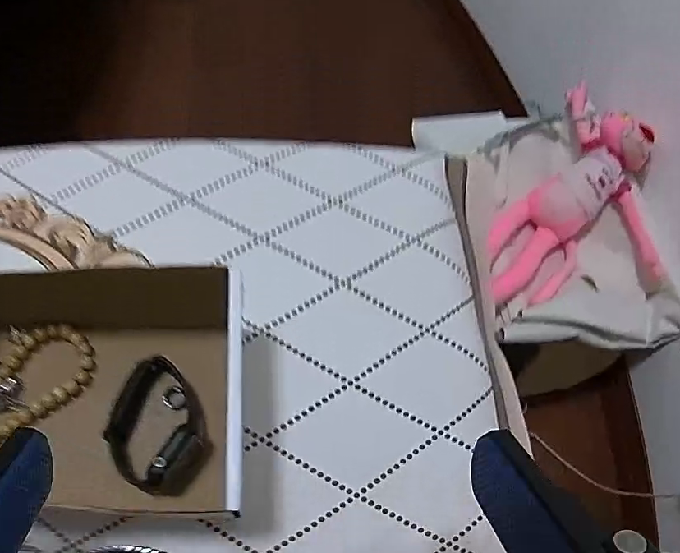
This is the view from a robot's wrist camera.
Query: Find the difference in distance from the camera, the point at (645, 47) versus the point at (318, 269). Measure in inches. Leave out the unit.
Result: 12
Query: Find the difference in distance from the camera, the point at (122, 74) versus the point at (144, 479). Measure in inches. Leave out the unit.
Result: 31
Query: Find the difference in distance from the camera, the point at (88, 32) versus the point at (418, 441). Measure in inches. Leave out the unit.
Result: 32
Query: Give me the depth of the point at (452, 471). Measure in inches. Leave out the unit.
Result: 11
